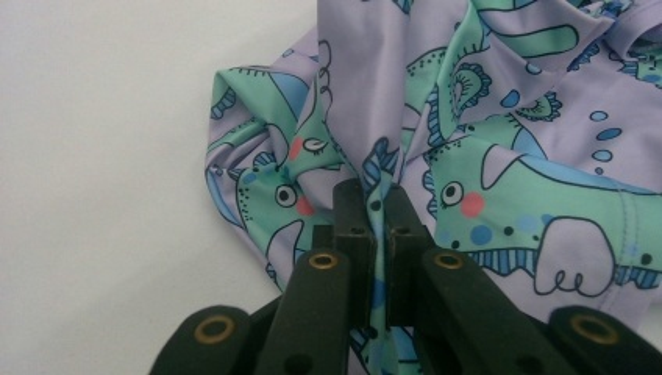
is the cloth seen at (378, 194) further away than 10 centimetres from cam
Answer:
No.
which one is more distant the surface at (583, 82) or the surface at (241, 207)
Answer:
The surface at (583, 82).
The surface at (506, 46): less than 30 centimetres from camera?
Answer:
Yes.
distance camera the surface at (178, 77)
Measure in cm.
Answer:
16.5 centimetres.
